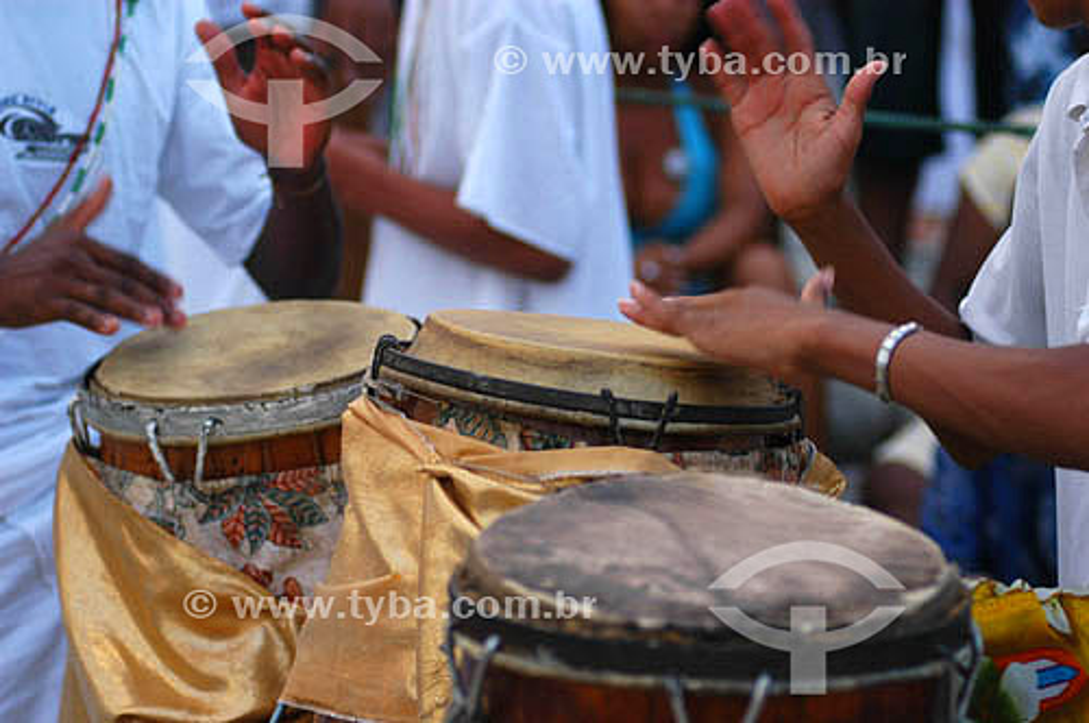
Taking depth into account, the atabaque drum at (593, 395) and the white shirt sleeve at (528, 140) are 0.89 m apart.
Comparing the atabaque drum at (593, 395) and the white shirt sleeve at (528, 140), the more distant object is the white shirt sleeve.
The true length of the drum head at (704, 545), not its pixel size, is 0.28 m.
